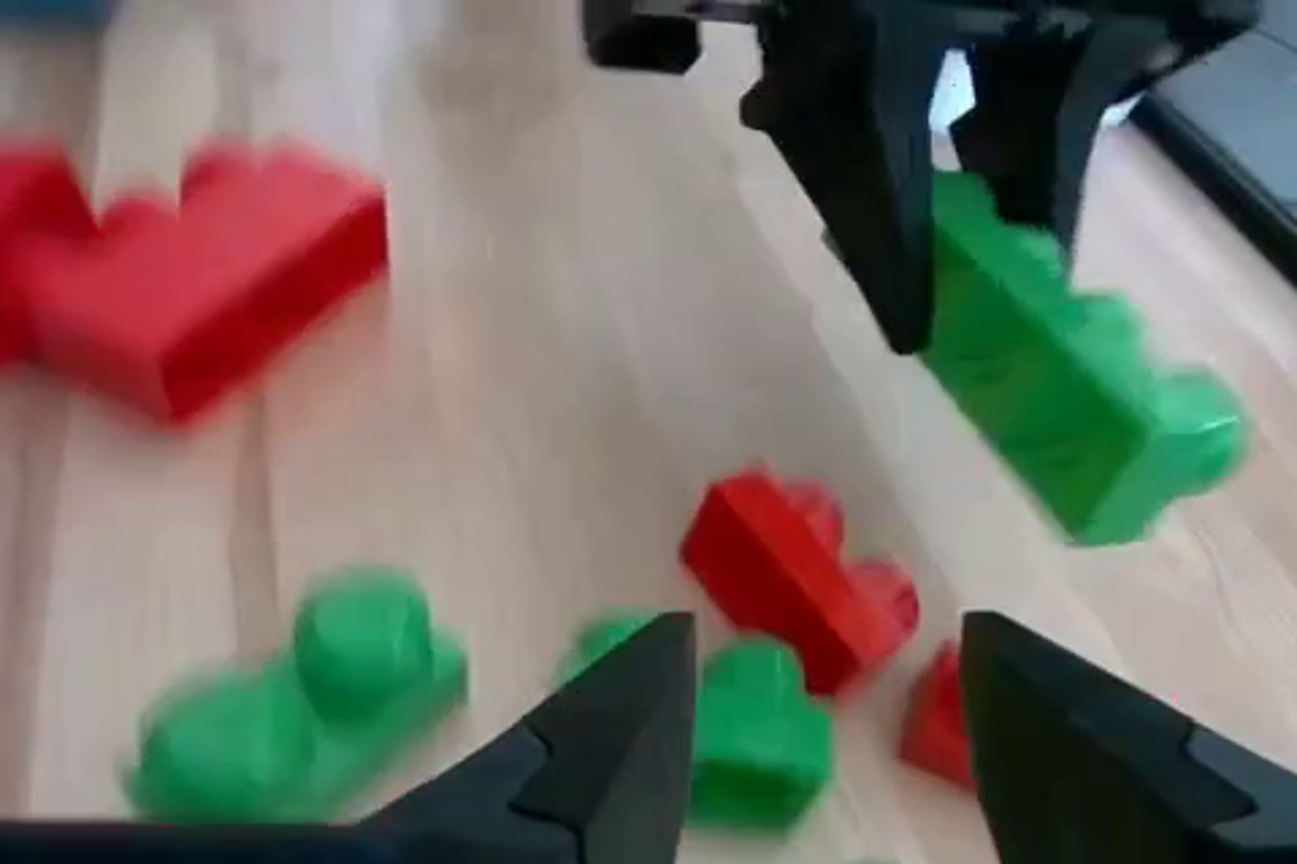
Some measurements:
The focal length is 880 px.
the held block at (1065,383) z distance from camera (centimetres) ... 18
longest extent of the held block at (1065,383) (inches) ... 3
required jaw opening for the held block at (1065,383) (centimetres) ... 4
